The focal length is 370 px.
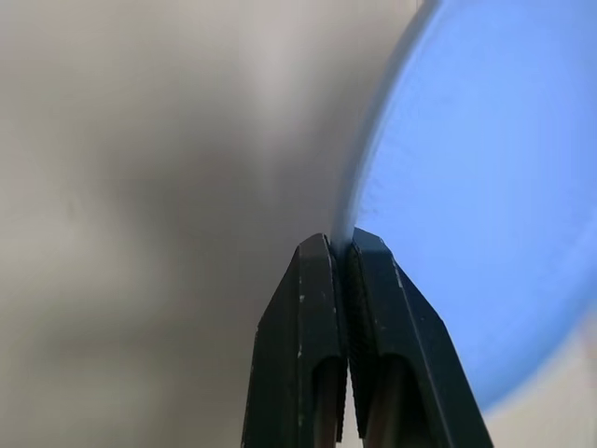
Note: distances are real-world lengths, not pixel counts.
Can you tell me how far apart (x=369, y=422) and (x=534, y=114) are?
4.97 inches

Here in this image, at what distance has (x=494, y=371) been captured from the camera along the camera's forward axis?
0.554ft

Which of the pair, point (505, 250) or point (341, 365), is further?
point (505, 250)

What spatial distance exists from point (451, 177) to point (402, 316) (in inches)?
2.84

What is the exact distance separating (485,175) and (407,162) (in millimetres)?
38

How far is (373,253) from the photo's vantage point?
76 millimetres

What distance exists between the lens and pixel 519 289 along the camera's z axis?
16.3 cm

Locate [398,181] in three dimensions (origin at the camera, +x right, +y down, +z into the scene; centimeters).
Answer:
(3.1, -1.3, 11.0)

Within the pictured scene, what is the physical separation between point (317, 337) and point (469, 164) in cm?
9.1

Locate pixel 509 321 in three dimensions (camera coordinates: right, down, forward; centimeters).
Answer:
(9.9, 4.5, 16.7)

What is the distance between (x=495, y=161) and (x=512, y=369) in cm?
10.7

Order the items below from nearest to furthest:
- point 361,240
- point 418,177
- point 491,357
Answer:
point 361,240
point 418,177
point 491,357

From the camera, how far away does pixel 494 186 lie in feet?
0.433

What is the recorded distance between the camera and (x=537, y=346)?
0.593 feet

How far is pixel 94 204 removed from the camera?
0.373ft

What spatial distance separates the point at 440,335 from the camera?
0.212 ft

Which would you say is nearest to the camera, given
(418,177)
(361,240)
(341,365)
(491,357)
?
(341,365)

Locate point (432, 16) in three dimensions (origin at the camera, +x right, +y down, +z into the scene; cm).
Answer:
(3.7, -5.5, 9.7)

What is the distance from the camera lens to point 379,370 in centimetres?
6.1

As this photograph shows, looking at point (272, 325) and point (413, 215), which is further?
point (413, 215)

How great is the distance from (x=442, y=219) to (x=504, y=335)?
0.084m

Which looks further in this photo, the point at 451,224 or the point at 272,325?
the point at 451,224

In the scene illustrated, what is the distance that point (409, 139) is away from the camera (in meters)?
0.108
